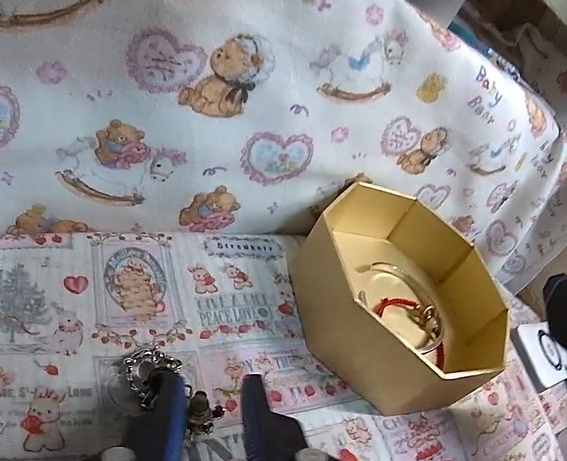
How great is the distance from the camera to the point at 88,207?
156mm

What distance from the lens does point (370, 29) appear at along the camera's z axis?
0.144 m

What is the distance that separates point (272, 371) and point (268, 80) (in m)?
0.120

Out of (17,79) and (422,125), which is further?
(422,125)

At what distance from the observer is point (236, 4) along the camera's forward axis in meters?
0.117

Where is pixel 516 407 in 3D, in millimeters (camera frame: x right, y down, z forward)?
(157, 103, 192)

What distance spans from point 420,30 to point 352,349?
146 mm

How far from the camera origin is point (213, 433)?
12.1cm

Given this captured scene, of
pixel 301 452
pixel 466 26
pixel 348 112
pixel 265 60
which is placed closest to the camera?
pixel 301 452

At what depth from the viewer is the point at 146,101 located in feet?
0.435

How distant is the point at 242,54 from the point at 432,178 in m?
0.159

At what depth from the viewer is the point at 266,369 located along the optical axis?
15.0 cm

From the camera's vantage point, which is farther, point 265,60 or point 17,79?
point 265,60

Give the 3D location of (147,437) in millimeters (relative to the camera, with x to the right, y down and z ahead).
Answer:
(-32, 50, 78)

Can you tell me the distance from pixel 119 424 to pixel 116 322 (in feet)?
0.142

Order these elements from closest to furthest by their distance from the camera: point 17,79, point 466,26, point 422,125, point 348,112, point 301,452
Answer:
point 301,452 < point 17,79 < point 348,112 < point 422,125 < point 466,26

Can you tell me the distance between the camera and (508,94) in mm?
195

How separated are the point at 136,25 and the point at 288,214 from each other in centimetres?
13.0

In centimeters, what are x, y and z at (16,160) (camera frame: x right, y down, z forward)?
(-10.4, -3.2, 12.3)

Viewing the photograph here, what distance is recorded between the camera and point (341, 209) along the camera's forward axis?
221 mm

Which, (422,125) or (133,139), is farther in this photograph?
(422,125)

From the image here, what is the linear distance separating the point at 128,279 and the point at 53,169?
0.059 meters

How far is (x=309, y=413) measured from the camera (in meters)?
0.143
